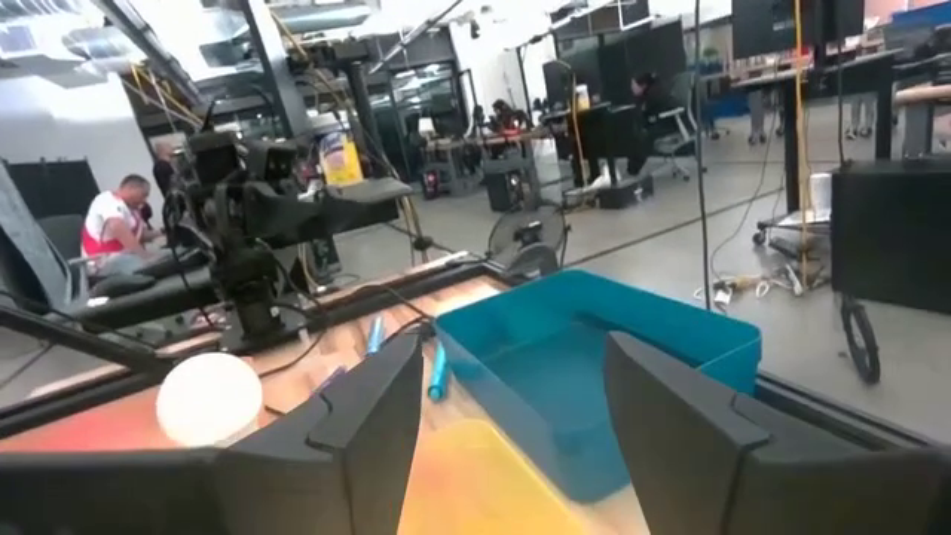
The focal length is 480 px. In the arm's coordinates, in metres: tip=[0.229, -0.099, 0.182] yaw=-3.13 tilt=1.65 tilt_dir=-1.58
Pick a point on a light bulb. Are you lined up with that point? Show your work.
Light bulb: pixel (210, 400)
Going straight down, the gripper lands: below the picture
Offset right in the picture ~ -0.181 m
Offset up in the picture ~ 0.151 m
Picture right, in the arm's axes = (cos(yaw), sin(yaw)) = (cos(-3.13), sin(-3.13)) = (-1.000, -0.012)
Picture up, in the arm's axes = (-sin(yaw), cos(yaw)) = (0.012, -1.000)
Move = offset right * picture right + offset up * picture up = -0.181 * (-1.000, -0.012) + 0.151 * (0.012, -1.000) = (0.183, -0.149) m
Target = tip + move = (0.229, -0.099) + (0.183, -0.149) = (0.412, -0.248) m
Length of the move = sqrt(0.183**2 + (-0.149)**2) = 0.236 m
Lined up (within 0.02 m)? 0.236 >= 0.02, so no
